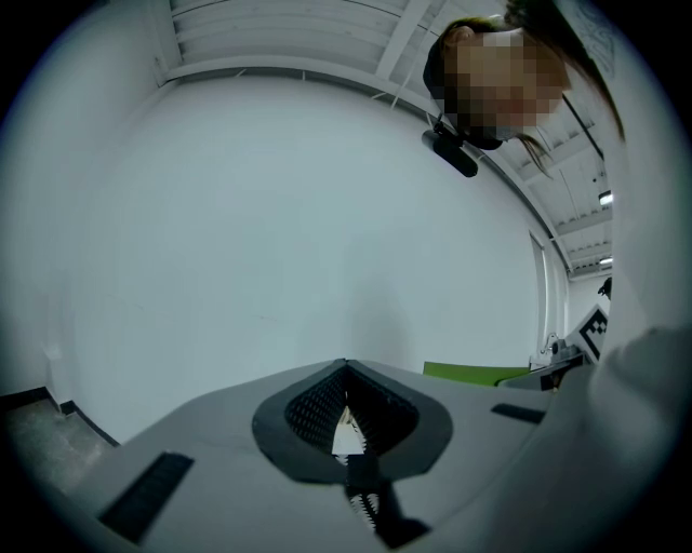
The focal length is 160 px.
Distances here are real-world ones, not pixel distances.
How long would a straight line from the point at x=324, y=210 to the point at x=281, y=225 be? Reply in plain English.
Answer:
The distance separating the point at x=324, y=210 and the point at x=281, y=225 is roughly 17.7 cm.
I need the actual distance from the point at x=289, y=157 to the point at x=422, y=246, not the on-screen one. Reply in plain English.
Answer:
The actual distance between the point at x=289, y=157 and the point at x=422, y=246 is close to 72.6 cm.
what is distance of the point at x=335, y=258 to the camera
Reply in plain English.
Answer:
The distance between the lens and the point at x=335, y=258 is 58.9 cm.
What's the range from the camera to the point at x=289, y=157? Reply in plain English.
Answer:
The distance from the camera to the point at x=289, y=157 is 60.6 cm.
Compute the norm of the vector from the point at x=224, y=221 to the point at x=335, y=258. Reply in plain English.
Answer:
The distance from the point at x=224, y=221 to the point at x=335, y=258 is 43.7 cm.
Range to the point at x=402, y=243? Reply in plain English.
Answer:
Along the camera's viewing axis, the point at x=402, y=243 is 67.6 cm out.
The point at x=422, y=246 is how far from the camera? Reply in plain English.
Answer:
Seen from the camera, the point at x=422, y=246 lies at a depth of 70.1 cm.
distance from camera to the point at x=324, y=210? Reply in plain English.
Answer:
The range from the camera to the point at x=324, y=210 is 60.8 cm.
